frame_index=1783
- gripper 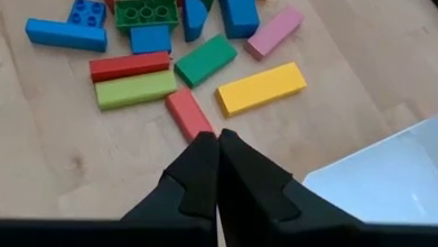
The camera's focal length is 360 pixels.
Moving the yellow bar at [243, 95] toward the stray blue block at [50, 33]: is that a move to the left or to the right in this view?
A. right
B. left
B
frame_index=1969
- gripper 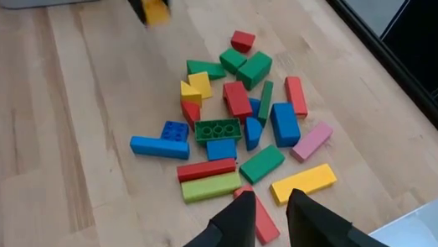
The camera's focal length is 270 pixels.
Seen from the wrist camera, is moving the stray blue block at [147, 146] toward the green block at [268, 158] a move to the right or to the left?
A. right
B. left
A
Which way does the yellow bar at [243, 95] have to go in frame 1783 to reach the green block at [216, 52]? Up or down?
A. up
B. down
A
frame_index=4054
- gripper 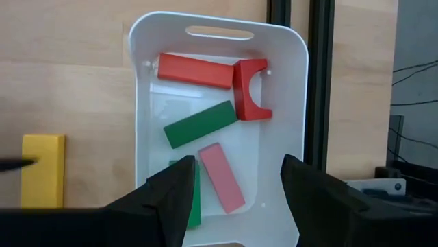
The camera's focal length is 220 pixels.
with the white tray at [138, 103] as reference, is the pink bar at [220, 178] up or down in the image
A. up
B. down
B
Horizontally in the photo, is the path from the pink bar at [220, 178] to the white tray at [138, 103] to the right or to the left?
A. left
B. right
A
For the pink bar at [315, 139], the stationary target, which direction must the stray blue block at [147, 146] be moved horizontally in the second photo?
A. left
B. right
B
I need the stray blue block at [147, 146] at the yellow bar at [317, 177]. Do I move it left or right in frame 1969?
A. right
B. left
A
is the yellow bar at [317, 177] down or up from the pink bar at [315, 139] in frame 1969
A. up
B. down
B
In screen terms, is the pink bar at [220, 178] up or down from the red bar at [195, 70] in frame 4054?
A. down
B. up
A
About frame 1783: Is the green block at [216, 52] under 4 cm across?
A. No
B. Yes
B
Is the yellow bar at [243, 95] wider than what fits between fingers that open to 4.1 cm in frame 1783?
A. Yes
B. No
B
